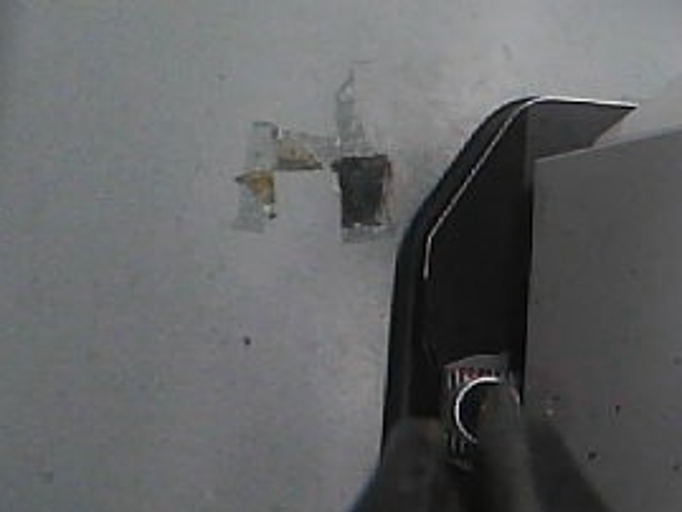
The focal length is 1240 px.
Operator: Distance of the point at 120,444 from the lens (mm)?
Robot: approximately 1048 mm
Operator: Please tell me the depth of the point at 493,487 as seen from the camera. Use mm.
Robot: approximately 102 mm
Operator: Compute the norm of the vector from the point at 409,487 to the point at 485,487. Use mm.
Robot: approximately 8 mm
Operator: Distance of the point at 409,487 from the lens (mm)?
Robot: approximately 100 mm
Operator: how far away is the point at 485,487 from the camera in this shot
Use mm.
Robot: approximately 105 mm
